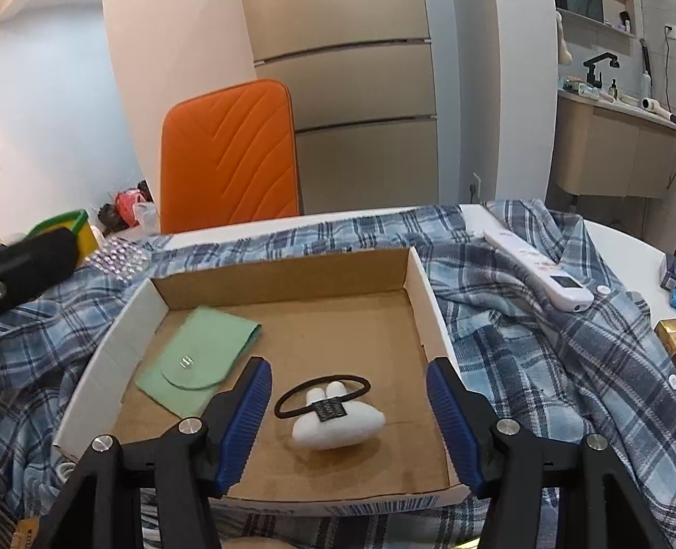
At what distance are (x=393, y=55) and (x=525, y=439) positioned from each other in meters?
0.969

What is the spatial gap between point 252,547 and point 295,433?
0.212 feet

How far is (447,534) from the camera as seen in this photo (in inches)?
4.34

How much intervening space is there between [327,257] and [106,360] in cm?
19.8

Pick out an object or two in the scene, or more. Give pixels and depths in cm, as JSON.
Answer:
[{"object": "white plush charm", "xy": [337, 416], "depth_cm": 14.6}, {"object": "blue plaid shirt", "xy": [533, 346], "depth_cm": 19.0}, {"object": "shallow cardboard box", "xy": [287, 272], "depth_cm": 26.1}, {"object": "flat green snap pouch", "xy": [196, 359], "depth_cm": 22.1}, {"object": "white remote", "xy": [540, 267], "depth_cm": 22.0}]

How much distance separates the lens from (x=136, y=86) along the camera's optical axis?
120.2cm

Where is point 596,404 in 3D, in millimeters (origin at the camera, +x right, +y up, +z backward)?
(159, -80, -137)

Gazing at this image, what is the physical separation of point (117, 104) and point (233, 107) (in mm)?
3021

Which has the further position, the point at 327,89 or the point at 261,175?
the point at 327,89

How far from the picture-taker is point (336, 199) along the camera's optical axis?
1057 mm

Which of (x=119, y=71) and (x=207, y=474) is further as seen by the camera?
(x=119, y=71)

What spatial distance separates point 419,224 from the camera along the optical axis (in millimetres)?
349

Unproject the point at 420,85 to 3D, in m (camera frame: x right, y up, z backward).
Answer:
(0.238, 0.559, -0.805)

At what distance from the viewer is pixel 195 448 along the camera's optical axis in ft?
0.218

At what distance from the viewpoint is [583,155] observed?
0.914 metres

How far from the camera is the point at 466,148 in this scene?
1.325 meters

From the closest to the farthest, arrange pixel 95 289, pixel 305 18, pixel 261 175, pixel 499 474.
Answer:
pixel 499 474
pixel 95 289
pixel 261 175
pixel 305 18

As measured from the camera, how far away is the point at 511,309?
216mm
